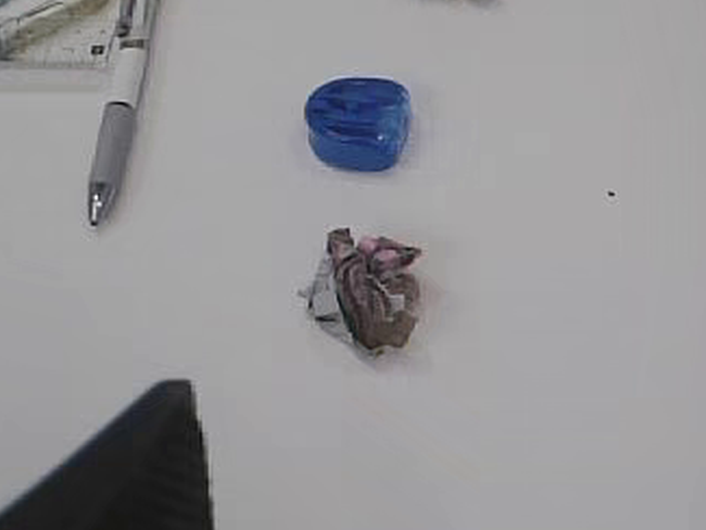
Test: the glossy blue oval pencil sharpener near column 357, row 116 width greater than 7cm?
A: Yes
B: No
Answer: B
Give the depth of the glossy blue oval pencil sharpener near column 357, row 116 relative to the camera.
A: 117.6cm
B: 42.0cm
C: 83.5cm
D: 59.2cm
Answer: B
